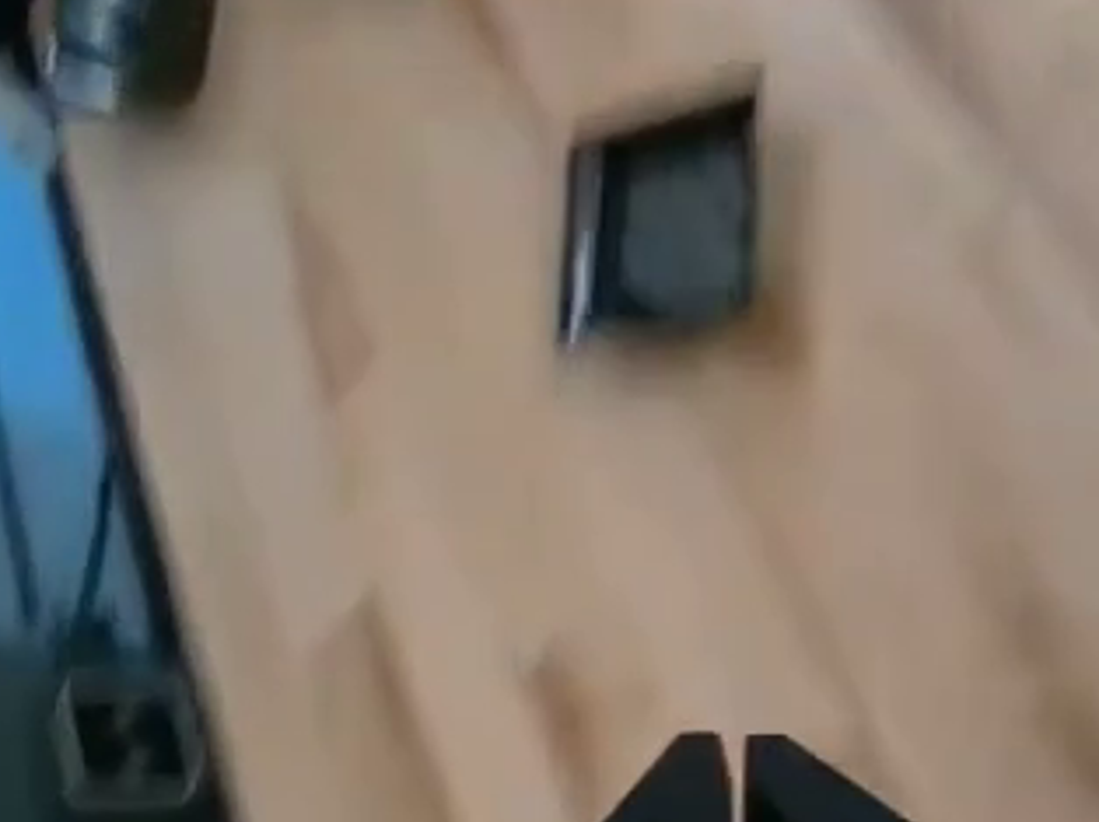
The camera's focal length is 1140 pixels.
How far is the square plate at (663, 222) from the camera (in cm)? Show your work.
Actual size ≈ 6.1 cm
Edges: (653, 120), (660, 333)
Size in pixels = √((660 − 653)² + (333 − 120)²) = 213 px
Depth = focal length × actual size ÷ size in pixels = 1140 × 6.1 ÷ 213 = 32.6 cm
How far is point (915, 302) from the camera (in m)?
0.264
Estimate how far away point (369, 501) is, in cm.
37.0
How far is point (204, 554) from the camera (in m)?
0.422
